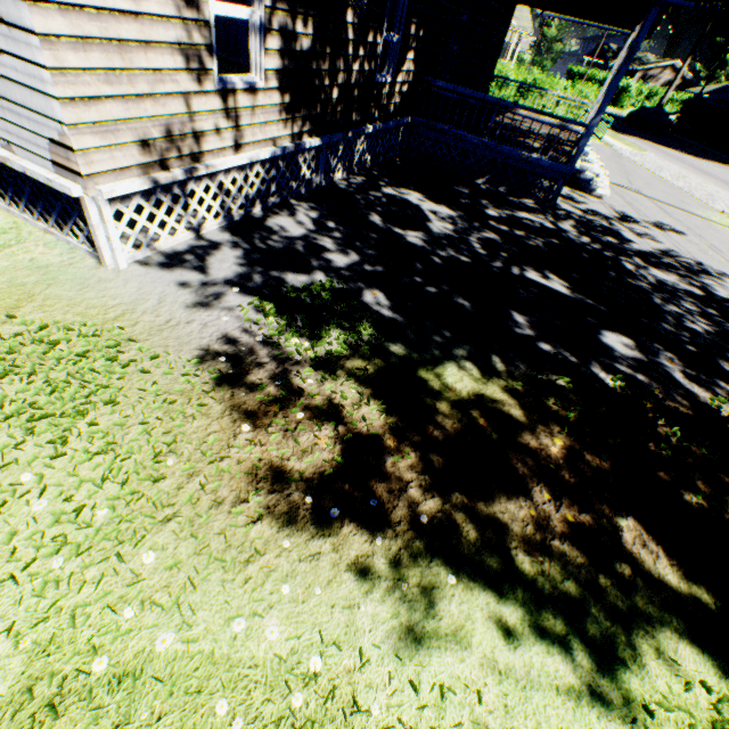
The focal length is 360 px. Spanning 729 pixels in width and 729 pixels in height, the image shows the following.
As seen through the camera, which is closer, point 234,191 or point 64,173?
point 64,173

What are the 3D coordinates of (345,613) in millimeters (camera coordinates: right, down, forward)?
(-136, 1800, 2637)

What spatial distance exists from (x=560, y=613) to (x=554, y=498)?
1.04 meters

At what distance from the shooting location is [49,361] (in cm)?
369

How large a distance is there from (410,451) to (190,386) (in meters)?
2.38

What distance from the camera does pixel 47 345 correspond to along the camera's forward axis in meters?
3.74

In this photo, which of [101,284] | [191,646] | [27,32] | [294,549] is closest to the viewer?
[191,646]

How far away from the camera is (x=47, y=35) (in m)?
3.30

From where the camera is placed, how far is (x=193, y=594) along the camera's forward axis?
255 cm

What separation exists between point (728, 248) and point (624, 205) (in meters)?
3.25

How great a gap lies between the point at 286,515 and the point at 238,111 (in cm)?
577

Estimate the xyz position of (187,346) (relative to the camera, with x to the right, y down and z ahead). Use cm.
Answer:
(-203, -20, 418)

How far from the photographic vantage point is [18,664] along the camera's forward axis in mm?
2150

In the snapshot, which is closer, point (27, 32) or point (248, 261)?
point (27, 32)

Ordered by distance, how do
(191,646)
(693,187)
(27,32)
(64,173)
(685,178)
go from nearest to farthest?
(191,646) → (27,32) → (64,173) → (693,187) → (685,178)

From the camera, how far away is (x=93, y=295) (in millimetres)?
4500

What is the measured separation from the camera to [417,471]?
3.59 metres

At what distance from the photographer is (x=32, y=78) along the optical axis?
11.7 ft

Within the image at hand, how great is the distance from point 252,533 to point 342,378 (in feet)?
6.31

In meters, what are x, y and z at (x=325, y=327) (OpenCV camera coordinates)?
(-0.52, -0.49, 4.81)

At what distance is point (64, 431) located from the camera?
10.5 ft

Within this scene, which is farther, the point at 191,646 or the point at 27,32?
the point at 27,32

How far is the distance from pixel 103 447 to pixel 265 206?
218 inches
